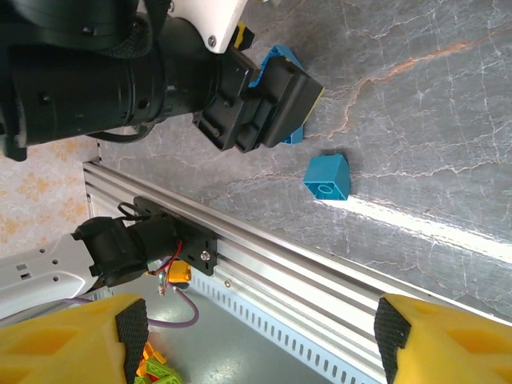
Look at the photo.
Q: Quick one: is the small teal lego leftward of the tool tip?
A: No.
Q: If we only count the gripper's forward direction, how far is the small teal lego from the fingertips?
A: 177mm.
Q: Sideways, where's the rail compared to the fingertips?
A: Right 66mm.
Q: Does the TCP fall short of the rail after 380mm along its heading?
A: No.
